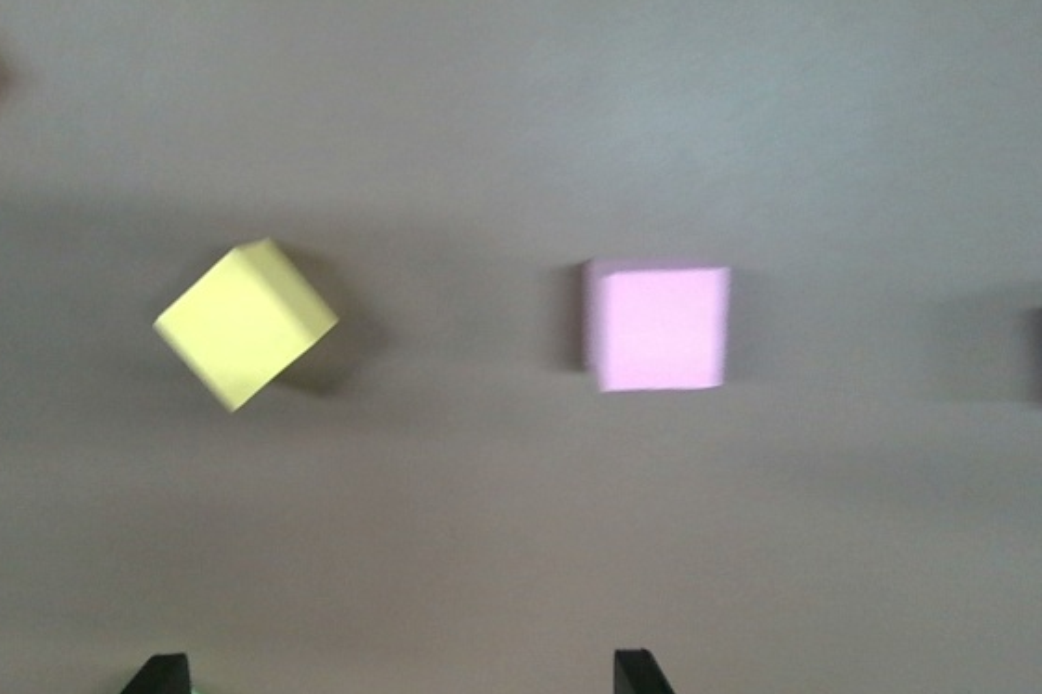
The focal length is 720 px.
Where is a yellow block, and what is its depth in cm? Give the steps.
Location: (244, 320)
Opposite edges: (203, 273), (287, 367)
Span in the image = √((287 - 203)² + (367 - 273)²) = 126 px
True span ≈ 6.2 cm
Depth = focal length · true span / span in the image = 720 · 6.2 / 126 = 35.4 cm
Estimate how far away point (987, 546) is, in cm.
45.6
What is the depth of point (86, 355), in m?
0.449
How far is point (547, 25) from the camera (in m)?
0.378
